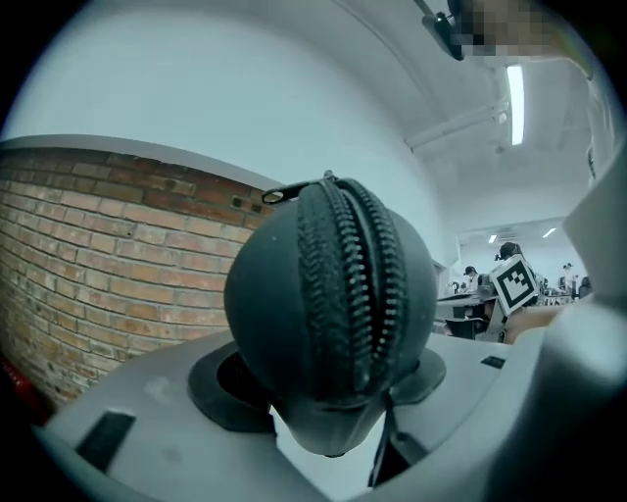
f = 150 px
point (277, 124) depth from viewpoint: 45 cm
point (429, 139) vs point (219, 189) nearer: point (219, 189)
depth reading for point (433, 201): 189 cm
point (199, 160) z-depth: 32 cm
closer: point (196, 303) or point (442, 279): point (196, 303)
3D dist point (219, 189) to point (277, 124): 32 cm
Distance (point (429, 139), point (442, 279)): 234 cm
